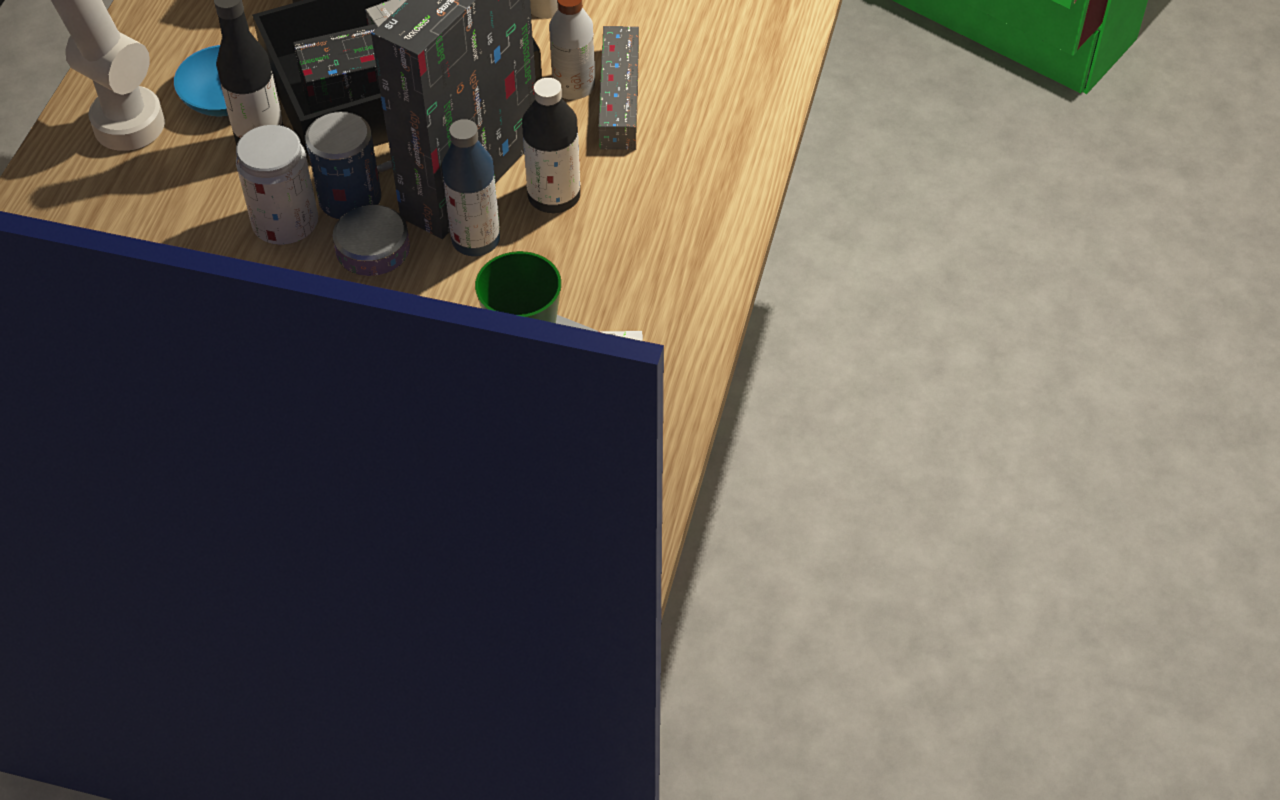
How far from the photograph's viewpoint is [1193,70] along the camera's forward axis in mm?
3364

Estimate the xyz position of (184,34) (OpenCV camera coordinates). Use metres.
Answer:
(-0.579, -0.464, 2.353)

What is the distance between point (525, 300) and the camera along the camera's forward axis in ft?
6.28

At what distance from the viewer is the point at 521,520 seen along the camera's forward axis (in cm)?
166.7

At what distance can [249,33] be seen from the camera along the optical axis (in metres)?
2.09

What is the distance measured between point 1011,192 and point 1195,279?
0.34 meters

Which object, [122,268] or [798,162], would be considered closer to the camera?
[122,268]

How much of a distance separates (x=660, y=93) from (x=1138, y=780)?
1.14 metres

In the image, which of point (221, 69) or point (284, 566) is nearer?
point (284, 566)

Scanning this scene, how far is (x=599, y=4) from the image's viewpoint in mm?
2383

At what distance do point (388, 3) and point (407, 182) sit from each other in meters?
0.30

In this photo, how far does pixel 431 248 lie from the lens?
7.004 ft

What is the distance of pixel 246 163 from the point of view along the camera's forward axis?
6.704ft

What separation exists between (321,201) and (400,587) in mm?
543

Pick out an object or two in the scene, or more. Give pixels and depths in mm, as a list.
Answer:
- jar (276, 184): 2054 mm

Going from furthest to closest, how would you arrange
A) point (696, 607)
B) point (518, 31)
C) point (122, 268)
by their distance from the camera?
point (696, 607)
point (518, 31)
point (122, 268)

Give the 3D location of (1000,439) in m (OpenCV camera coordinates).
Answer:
(0.560, 0.061, 2.875)

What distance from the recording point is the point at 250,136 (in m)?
2.07
